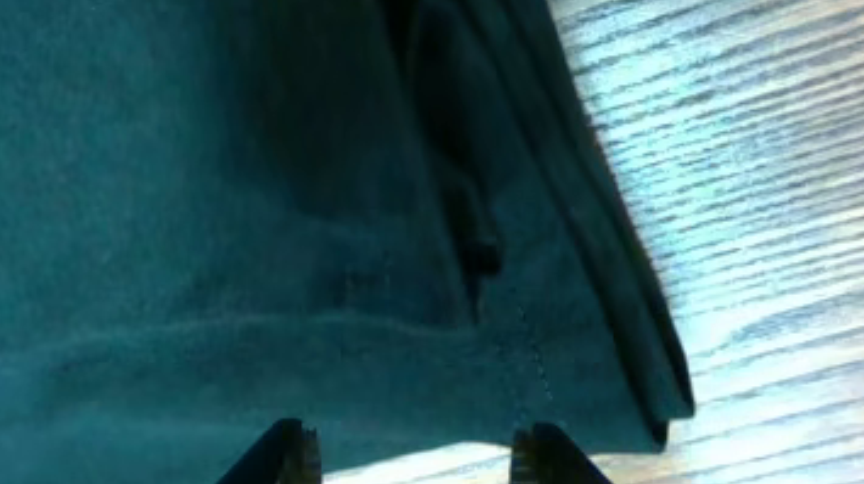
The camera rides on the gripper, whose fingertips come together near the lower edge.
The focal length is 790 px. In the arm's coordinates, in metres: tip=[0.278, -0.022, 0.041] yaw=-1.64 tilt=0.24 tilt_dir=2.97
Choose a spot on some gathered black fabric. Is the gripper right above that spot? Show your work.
Gathered black fabric: at (122, 176)
Spot straight below the gripper: (419, 221)
Offset right in the image ≈ -0.048 m
Offset up in the image ≈ 0.008 m
Image right, in the arm's axes = (cos(yaw), sin(yaw)) = (cos(-1.64), sin(-1.64)) = (-0.069, -0.998)
Image up, in the arm's axes = (-sin(yaw), cos(yaw)) = (0.998, -0.069)
Move = offset right × image right + offset up × image up = -0.048 × (-0.069, -0.998) + 0.008 × (0.998, -0.069) = (0.011, 0.047) m
New position = tip + move = (0.278, -0.022) + (0.011, 0.047) = (0.289, 0.025) m
Length of the move = √(0.011² + 0.047²) = 0.048 m
Lined up (within 0.02 m)? 0.048 ≥ 0.02, so no
